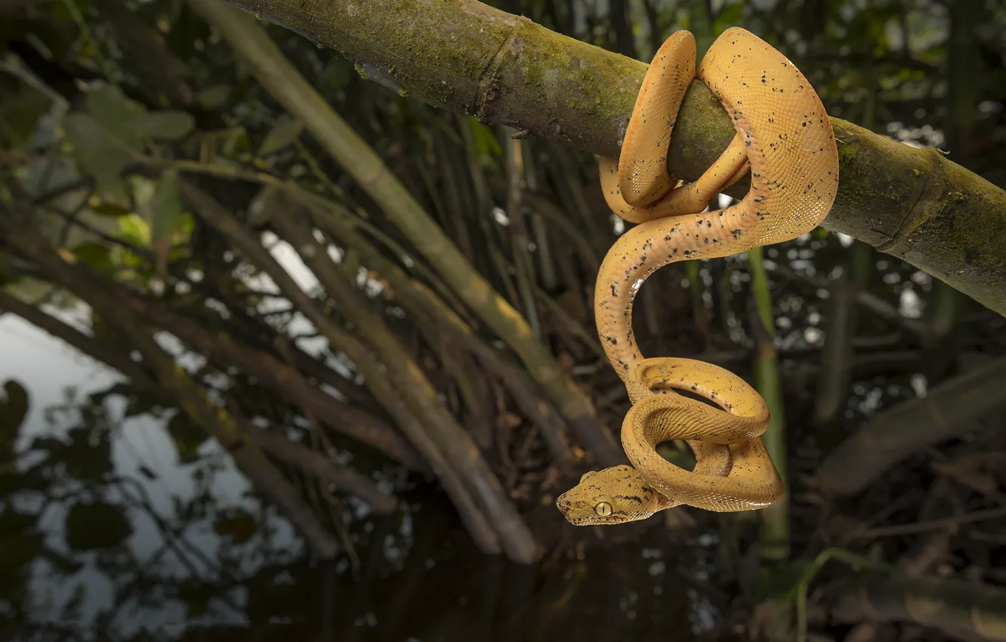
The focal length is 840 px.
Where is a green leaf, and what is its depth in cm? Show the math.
Pixel: (165, 214)
Opposite edges: (161, 266), (169, 169)
Apparent size = √((169 − 161)² + (266 − 169)²) = 97 px
Actual size ≈ 11.0 cm
Depth = focal length × actual size / apparent size = 840 × 11.0 / 97 = 95.3 cm
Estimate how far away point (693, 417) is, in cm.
50.6
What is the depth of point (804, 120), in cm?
44.1
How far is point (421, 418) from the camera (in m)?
1.288
